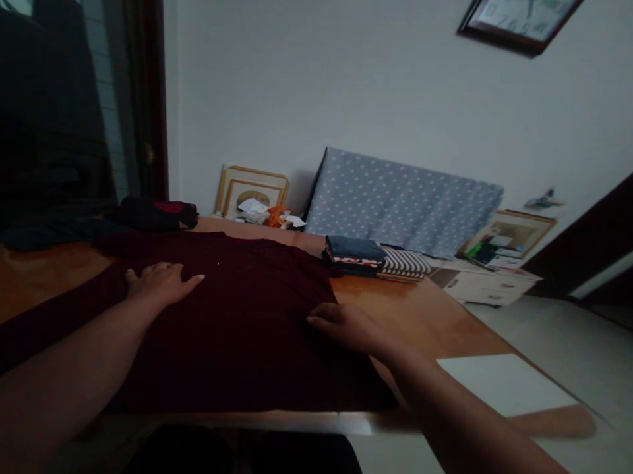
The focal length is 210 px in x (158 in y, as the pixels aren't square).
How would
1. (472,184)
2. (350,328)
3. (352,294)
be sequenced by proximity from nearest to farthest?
(350,328), (352,294), (472,184)

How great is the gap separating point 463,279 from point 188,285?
6.799 ft

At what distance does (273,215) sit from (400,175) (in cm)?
89.3

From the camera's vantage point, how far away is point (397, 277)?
0.676 metres

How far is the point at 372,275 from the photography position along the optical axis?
66.6 centimetres

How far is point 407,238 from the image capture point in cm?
172.8

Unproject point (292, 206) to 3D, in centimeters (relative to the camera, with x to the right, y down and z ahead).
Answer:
(-18.0, -29.9, 156.9)

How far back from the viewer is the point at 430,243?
5.921 feet

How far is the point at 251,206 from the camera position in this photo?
1496 mm

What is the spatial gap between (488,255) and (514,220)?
46.5cm

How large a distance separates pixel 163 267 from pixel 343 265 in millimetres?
475

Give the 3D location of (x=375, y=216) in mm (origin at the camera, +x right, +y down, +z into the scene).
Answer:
(413, -194, 1582)

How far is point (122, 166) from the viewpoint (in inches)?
44.42

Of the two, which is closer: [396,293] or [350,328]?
[350,328]

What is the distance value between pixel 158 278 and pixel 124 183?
1318mm

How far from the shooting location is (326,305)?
36.6 centimetres

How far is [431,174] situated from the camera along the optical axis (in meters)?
1.462

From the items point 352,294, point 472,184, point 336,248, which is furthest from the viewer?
point 472,184

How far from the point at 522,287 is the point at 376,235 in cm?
166.9

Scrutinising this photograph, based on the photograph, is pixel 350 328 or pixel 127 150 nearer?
pixel 350 328

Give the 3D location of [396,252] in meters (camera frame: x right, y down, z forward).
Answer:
(0.250, 0.067, 0.703)

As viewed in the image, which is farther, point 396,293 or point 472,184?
point 472,184

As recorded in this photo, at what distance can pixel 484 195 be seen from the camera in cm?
157.4
